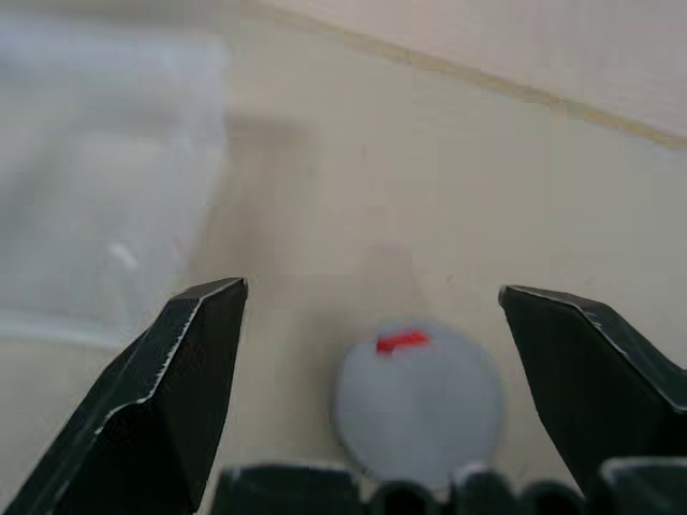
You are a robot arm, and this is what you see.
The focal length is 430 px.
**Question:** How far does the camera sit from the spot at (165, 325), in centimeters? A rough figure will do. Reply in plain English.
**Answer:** The depth of the spot at (165, 325) is 7 cm.

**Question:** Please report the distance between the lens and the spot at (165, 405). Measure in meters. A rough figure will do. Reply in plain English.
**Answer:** The camera sees the spot at (165, 405) at a depth of 0.06 m.

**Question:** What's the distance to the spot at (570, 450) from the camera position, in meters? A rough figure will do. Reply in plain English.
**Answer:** The spot at (570, 450) sits 0.08 m from the camera.

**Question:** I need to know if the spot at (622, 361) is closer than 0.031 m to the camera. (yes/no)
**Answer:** No

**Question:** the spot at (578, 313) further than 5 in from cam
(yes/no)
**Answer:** No

